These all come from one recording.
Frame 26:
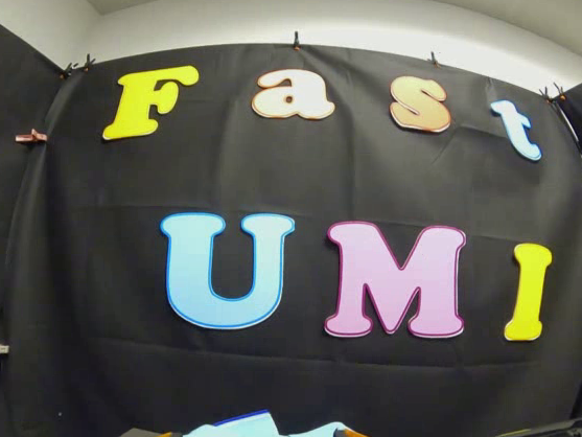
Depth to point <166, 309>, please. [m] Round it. It's 0.75 metres away.
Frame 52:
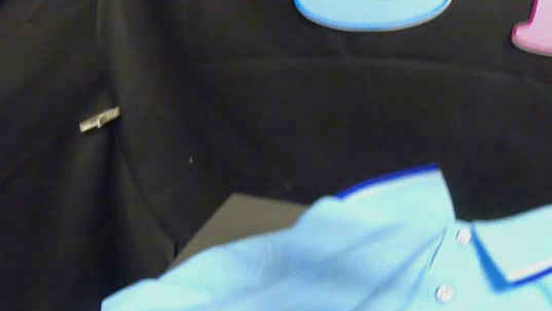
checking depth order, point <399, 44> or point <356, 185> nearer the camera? It looks like point <399, 44> is nearer.
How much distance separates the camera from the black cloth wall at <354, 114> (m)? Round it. 0.67 metres or so.
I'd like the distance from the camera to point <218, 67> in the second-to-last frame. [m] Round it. It's roughly 1.01 metres from the lens.
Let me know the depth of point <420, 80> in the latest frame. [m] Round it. 0.58 metres.
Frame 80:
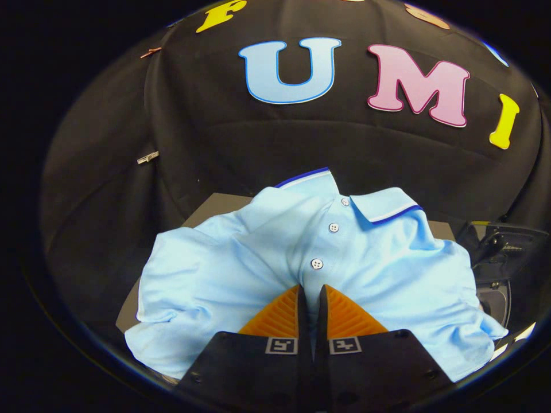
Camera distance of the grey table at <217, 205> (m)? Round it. Estimated at 0.30 metres.
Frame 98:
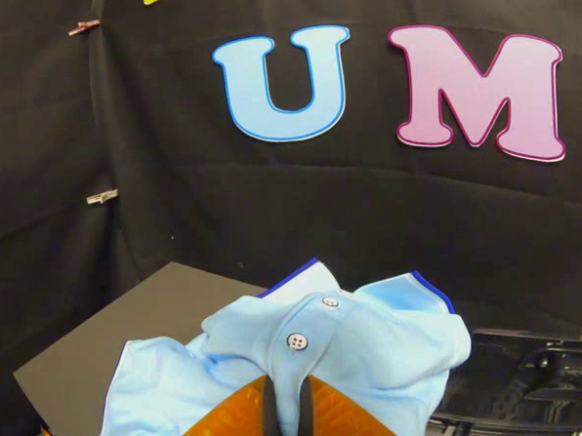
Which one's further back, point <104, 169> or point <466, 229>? Farther: point <104, 169>
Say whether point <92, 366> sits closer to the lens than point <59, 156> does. Yes.
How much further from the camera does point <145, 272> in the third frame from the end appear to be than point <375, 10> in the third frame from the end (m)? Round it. Point <145, 272> in the third frame from the end is 0.39 metres farther back.
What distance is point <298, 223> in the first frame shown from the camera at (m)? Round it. Somewhere near 0.85 metres.
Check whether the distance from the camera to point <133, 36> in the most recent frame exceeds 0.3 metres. Yes.
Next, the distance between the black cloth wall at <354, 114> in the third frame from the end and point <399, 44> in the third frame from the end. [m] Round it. They're about 0.18 metres apart.
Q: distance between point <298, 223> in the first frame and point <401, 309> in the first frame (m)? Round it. About 0.35 metres, straight-line.
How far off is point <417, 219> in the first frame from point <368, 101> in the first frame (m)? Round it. Somewhere around 0.44 metres.
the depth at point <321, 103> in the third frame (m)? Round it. About 0.51 metres from the camera.
